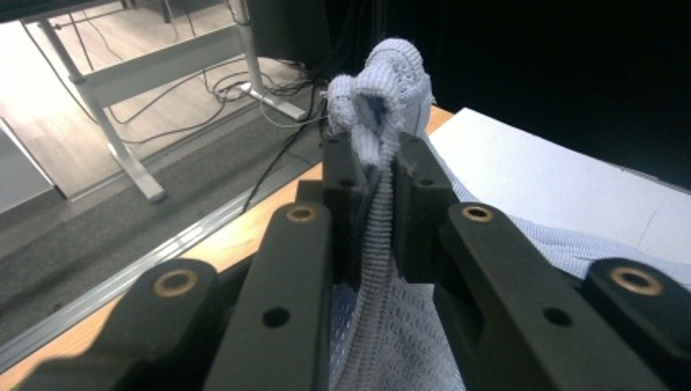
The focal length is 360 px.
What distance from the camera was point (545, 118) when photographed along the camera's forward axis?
1.198m

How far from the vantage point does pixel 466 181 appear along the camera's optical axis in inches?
19.26

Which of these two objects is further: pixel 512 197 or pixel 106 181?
pixel 106 181

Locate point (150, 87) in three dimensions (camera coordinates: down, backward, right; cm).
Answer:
(-47.1, -152.6, -84.5)

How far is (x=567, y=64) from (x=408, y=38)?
0.636 meters

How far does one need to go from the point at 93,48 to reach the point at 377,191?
297.1 centimetres

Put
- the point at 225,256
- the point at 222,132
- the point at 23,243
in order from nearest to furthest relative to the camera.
the point at 225,256
the point at 23,243
the point at 222,132

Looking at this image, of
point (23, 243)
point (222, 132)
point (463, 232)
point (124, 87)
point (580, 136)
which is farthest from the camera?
point (222, 132)

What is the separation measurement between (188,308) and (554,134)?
54.07 inches

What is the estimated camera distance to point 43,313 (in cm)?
107.9

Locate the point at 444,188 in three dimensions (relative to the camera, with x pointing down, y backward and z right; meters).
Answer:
(-0.002, -0.088, 0.025)

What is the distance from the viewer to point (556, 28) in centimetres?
105.0

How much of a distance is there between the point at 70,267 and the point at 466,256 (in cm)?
149.3

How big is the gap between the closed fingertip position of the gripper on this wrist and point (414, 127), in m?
0.036

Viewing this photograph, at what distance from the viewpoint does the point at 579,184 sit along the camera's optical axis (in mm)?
479

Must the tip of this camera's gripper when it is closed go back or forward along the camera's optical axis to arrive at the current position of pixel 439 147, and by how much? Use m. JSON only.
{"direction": "forward", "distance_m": 0.431}

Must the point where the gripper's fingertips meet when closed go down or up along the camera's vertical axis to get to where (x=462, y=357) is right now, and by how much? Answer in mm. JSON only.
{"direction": "down", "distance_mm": 33}

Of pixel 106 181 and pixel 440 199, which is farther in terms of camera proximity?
pixel 106 181

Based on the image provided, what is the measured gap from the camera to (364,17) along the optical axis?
1.504 metres

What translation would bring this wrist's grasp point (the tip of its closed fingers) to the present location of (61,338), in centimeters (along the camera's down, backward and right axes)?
(15.0, -26.1, -31.2)

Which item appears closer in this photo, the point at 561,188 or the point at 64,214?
the point at 561,188

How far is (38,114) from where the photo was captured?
1871 millimetres

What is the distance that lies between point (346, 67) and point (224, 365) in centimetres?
187.2

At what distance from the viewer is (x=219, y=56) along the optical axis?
170.6cm

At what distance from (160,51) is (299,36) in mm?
689

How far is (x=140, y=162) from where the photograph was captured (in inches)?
62.66

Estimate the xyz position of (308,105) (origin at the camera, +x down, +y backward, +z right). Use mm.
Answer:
(-482, -1886, -195)
